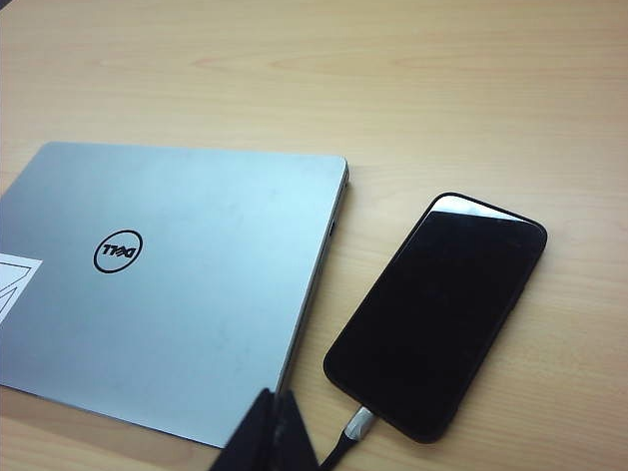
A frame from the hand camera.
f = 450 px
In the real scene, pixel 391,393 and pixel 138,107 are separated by 16.5 inches, point to point.
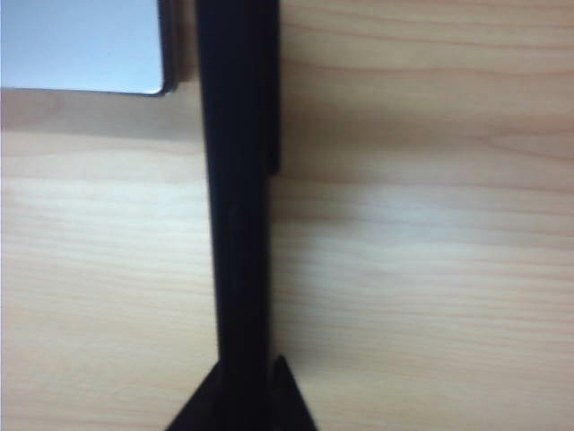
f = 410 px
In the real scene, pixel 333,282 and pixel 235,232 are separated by 3.8 inches, point to point.
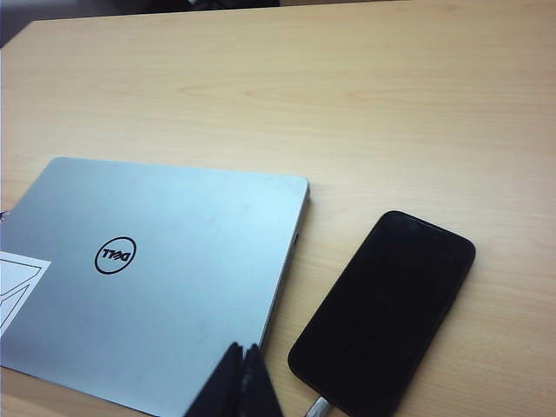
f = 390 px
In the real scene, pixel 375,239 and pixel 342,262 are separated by 1.4 inches, point to point.
